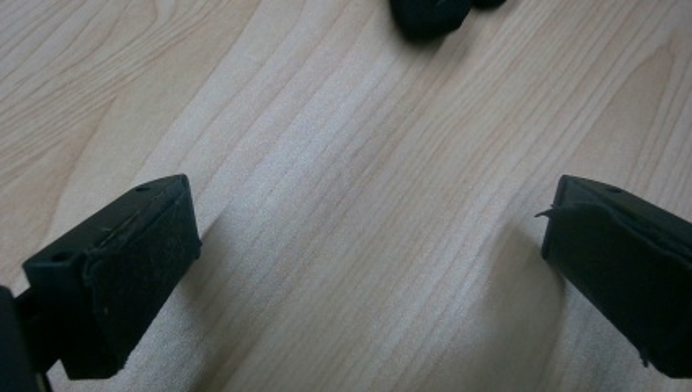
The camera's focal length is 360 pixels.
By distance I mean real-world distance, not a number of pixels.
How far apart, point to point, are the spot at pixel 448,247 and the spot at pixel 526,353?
around 3.1 cm
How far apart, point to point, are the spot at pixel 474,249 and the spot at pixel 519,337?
around 2.4 cm
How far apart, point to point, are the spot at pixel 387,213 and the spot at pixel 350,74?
around 5.0 cm
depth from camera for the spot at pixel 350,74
around 11.8 cm
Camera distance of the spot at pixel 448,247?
around 9.6 cm
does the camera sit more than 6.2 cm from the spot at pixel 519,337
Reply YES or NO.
YES
